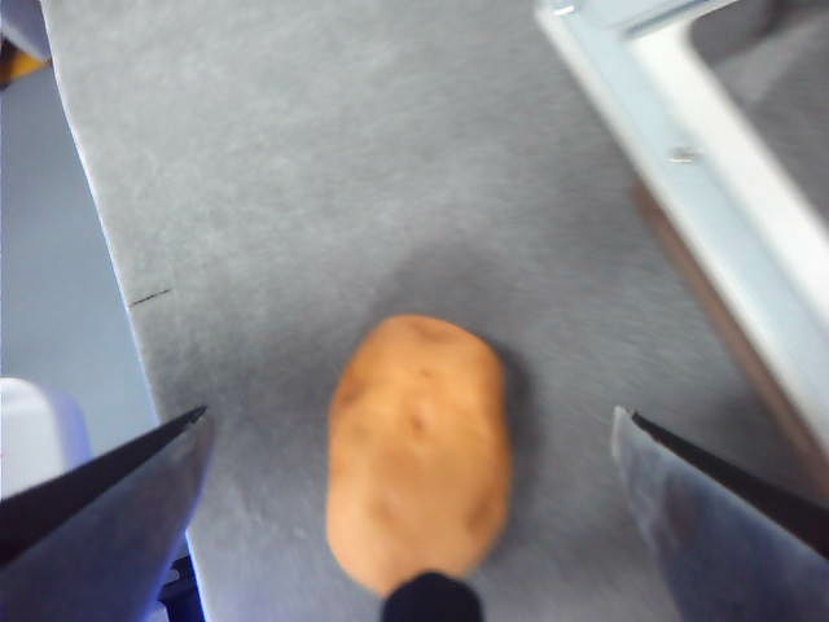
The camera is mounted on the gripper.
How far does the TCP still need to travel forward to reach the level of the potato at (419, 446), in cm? Around 3.5 cm forward.
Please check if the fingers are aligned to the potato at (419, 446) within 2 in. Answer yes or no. Yes
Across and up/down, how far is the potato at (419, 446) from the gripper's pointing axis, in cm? Shift 0.2 cm left and 3.1 cm down.
